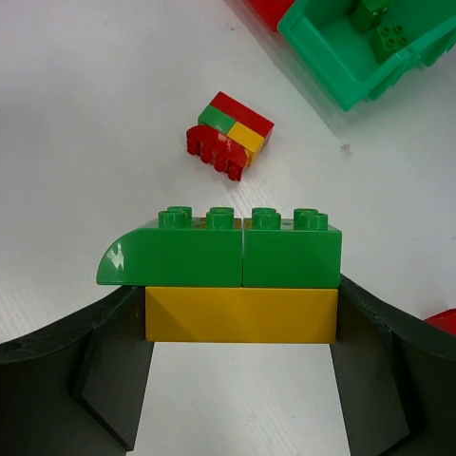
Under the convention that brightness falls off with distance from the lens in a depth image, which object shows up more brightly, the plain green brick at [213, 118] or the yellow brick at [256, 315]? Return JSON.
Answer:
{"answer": "the yellow brick"}
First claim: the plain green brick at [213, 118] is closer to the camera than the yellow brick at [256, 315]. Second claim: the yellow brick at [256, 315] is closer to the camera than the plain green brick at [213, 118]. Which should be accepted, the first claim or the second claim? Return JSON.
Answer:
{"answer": "the second claim"}
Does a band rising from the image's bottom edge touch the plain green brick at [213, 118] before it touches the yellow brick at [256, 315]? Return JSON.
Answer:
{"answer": "no"}
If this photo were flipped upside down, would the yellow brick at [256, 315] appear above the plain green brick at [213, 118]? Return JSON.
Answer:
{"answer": "yes"}
